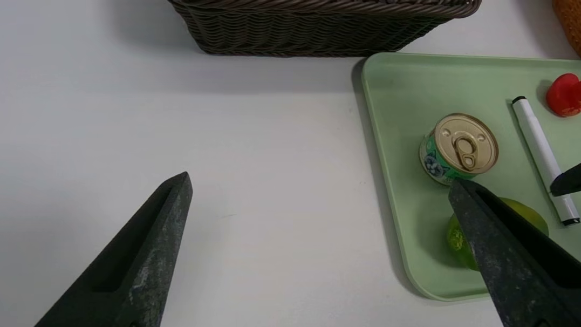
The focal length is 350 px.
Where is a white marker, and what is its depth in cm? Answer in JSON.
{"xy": [541, 151], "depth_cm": 36.9}
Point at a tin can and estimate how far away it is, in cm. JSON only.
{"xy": [459, 147], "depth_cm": 32.3}
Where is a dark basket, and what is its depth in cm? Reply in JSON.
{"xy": [239, 27], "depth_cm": 31.0}
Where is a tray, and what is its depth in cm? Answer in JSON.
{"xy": [421, 87], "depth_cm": 39.0}
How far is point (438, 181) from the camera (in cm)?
33.9
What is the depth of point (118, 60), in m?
0.339
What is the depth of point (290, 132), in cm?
34.1
